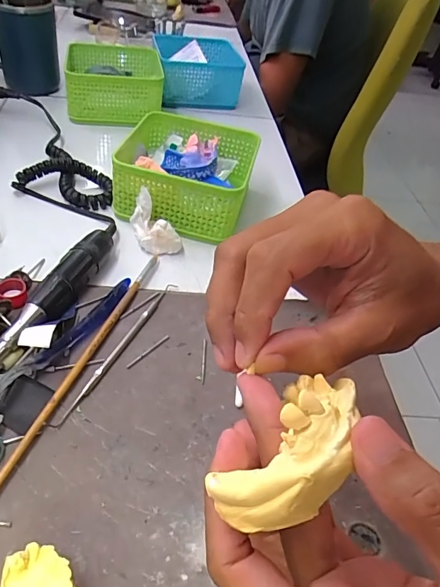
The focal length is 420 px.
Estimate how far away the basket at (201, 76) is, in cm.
66.6
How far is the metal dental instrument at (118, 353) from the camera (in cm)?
32.2
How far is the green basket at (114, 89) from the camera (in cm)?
60.8
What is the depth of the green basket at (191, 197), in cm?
45.2
